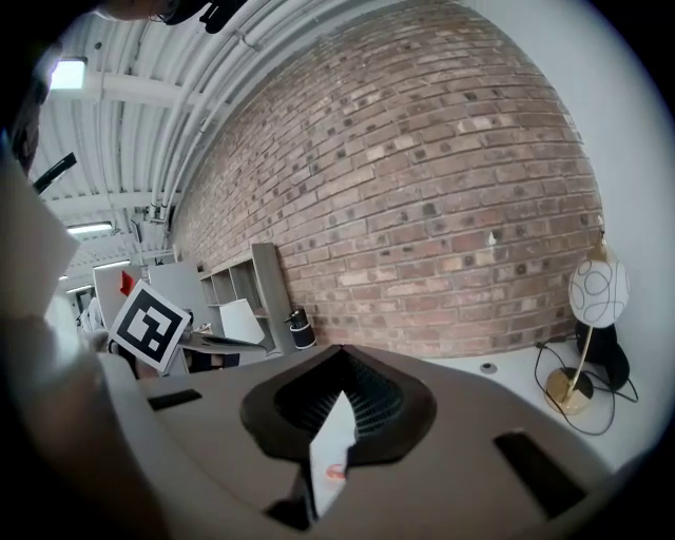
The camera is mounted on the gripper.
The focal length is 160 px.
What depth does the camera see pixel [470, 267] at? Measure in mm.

Roughly 403 mm

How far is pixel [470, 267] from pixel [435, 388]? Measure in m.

Roughly 0.497 m

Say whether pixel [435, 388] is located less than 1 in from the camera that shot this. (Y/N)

N

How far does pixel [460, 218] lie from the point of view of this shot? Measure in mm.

Roughly 395 mm

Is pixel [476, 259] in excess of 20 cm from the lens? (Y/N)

Y

